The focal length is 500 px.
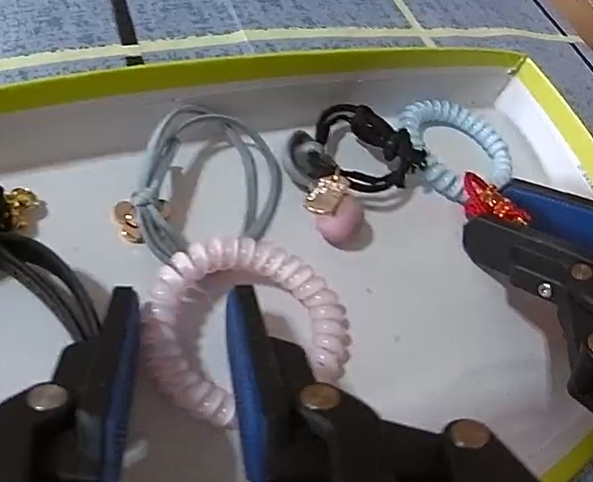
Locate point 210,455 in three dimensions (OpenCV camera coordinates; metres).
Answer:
(-0.019, 0.056, 0.119)

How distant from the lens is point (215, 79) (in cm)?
15.0

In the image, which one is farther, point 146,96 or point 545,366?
point 545,366

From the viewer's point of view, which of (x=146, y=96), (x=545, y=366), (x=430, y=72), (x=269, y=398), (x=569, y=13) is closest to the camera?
(x=269, y=398)

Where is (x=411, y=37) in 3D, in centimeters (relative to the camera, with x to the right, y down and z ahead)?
(6.5, -10.3, 24.4)

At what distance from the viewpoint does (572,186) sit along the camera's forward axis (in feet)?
0.67

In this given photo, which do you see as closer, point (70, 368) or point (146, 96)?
point (70, 368)

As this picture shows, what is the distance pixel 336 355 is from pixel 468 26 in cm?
22.2

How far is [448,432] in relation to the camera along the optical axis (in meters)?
0.08

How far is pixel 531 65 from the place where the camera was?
207 millimetres

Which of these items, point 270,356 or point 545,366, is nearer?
point 270,356

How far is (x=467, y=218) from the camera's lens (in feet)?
0.58

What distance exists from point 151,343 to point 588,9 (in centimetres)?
73.2

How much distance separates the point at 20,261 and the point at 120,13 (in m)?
0.13

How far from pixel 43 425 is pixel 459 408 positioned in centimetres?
12.2

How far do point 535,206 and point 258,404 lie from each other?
0.13 m

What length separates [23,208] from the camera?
0.432 ft

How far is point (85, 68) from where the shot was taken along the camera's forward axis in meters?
0.17

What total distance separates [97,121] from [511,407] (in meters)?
0.17

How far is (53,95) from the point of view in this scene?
12.7cm

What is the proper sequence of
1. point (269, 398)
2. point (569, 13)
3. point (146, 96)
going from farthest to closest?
point (569, 13) > point (146, 96) > point (269, 398)

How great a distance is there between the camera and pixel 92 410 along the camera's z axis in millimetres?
74

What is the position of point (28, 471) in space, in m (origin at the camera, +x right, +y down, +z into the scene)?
(-0.035, 0.034, 0.058)
